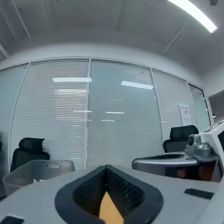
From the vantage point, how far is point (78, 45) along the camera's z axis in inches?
53.91

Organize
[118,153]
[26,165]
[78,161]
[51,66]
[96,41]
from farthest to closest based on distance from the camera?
[96,41] > [51,66] > [118,153] > [78,161] > [26,165]

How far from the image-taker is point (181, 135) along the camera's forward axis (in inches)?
35.19

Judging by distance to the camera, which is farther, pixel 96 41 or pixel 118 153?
pixel 96 41

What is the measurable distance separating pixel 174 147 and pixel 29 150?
160.6 cm

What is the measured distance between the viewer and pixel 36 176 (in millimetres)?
338

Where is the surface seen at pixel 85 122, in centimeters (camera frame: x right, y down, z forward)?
(-31.2, 12.4, 100.9)

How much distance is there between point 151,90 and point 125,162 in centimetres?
114.2

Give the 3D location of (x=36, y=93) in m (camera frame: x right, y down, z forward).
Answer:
(-1.025, -0.275, 0.973)

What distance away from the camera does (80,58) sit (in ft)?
4.13

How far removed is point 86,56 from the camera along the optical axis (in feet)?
4.30

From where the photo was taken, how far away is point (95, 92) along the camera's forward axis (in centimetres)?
115.7

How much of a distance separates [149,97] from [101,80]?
75.1cm

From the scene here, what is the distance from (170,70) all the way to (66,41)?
2.19 meters

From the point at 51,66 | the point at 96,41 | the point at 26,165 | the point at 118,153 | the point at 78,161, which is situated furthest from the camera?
the point at 96,41

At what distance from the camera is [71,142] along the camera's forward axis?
0.91 metres

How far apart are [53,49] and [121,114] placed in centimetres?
166.2

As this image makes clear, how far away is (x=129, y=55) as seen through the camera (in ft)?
4.98

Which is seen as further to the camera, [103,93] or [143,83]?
[143,83]

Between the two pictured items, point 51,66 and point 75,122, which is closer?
point 75,122

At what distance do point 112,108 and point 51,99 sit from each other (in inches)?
31.65

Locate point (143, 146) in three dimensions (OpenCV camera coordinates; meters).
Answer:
(0.422, 0.446, 1.085)

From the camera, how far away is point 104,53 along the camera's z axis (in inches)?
55.22
